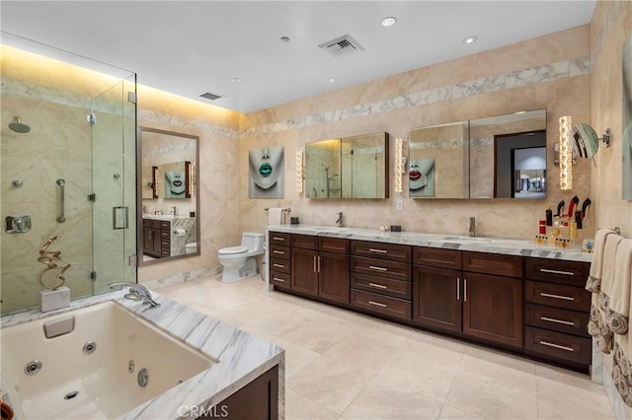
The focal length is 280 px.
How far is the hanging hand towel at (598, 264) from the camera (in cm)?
160.9
